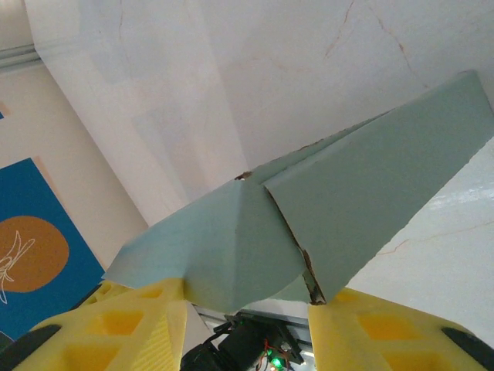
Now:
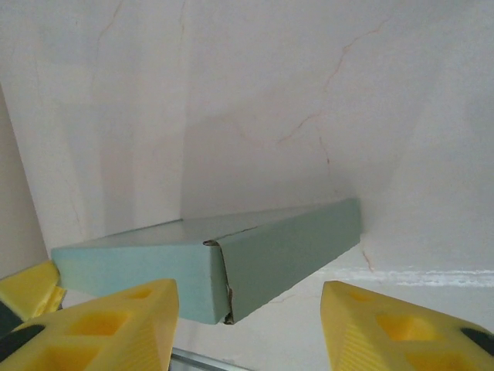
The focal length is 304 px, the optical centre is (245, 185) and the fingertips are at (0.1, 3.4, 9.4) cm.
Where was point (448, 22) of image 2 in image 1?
out of view
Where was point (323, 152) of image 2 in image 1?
[391, 38]
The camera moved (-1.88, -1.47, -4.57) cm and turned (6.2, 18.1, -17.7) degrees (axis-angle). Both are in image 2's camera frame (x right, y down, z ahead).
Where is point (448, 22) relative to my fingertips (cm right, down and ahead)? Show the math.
In image 1: out of view, so can't triangulate
Depth by eye: about 16.6 cm
Right of the camera: about 11.2 cm
Down from the camera: about -9.0 cm
From the fingertips = (right, down, depth) - fingertips = (11.2, -9.0, 16.6) - (0.1, 3.4, 9.4) = (11.1, -12.4, 7.2) cm
Would the fingertips close on that exact spot? no
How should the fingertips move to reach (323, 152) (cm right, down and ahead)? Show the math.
In image 1: (391, 38)
Lens distortion: small
With the camera's turn undone = (391, 38) rotated by (-6.2, -18.1, 17.7) degrees = (310, 119)
Parallax in y = 119 - 152 = -33 px
Pixels from centre = 119 - 185 = -66 px
Depth = (focal length * move down - pixels from centre * move ahead) / parallax = (304 * (-1.47) - (-66) * (-4.57)) / (-33) = (-446.88 - 301.62) / (-33) = -748.5 / (-33) = 22.7 cm
Right of the camera = (x - centre x) * depth / focal length = (323 - 245) * 22.7 / 304 = 5.8 cm
Down from the camera = (y - centre y) * depth / focal length = (152 - 185) * 22.7 / 304 = -2.5 cm
From the fingertips = (right, down, depth) - fingertips = (5.8, -2.5, 22.7) - (0.1, 3.4, 9.4) = (5.7, -5.9, 13.3) cm
Would the fingertips close on that exact spot? no
